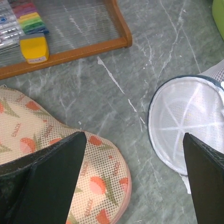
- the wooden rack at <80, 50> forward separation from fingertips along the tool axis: 0.26 metres.
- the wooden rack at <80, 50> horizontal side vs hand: Left.
